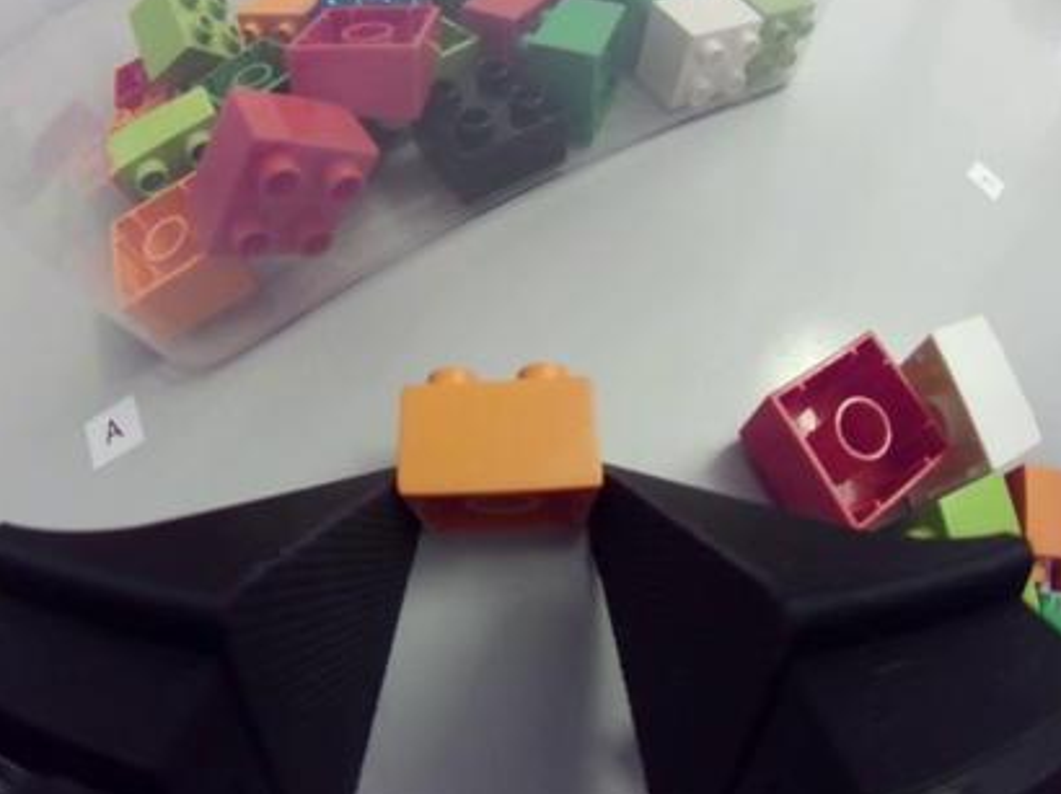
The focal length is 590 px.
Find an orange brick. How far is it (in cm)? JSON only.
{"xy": [505, 438], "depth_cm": 9.3}
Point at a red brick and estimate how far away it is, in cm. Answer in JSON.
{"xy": [855, 428], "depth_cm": 10.1}
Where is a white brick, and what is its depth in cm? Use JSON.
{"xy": [974, 391], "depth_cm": 8.8}
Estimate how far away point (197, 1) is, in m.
0.066
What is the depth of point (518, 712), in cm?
9.3
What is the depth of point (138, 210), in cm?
8.9
